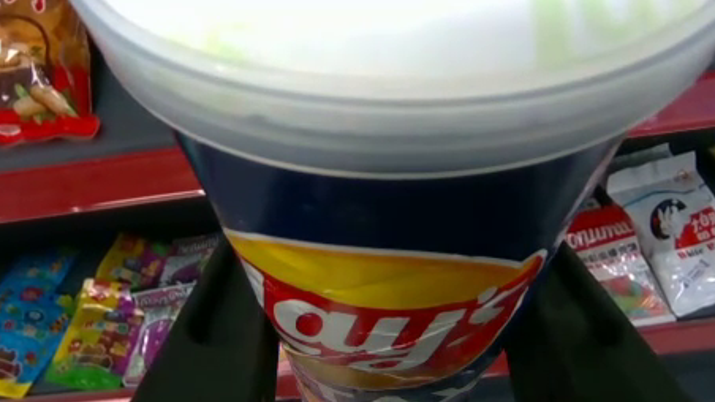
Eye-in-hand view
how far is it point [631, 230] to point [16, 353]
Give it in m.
0.908
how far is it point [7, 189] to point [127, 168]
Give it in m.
0.101
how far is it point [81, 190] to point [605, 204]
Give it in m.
0.690
